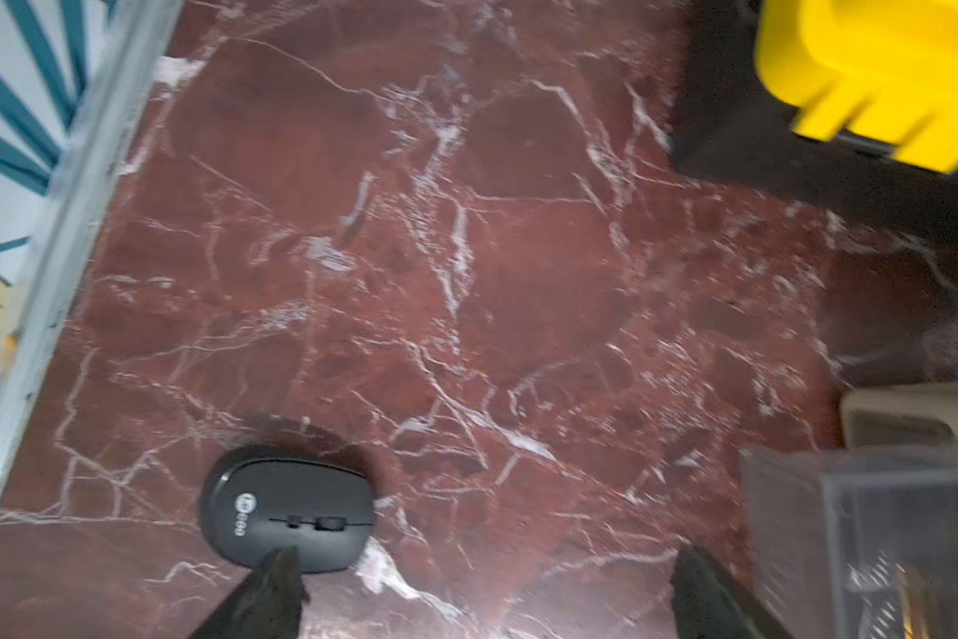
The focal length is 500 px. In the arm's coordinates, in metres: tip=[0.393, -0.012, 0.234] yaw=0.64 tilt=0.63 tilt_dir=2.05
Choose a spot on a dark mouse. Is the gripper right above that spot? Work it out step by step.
Dark mouse: at (275, 499)
Spot straight below the gripper: (444, 427)
Offset right in the picture ≈ -0.093 m
Offset up in the picture ≈ -0.032 m
Picture right, in the arm's axes = (cos(yaw), sin(yaw)) = (cos(0.64), sin(0.64)) = (0.802, 0.597)
Picture up, in the arm's axes = (-sin(yaw), cos(yaw)) = (-0.597, 0.802)
Move = offset right × picture right + offset up × picture up = -0.093 × (0.802, 0.597) + (-0.032) × (-0.597, 0.802) = (-0.055, -0.081) m
Goal = tip + move = (0.393, -0.012) + (-0.055, -0.081) = (0.338, -0.093) m
Distance to move = √((-0.055)² + (-0.081)²) = 0.098 m
Lined up (within 0.02 m)? 0.098 ≥ 0.02, so no
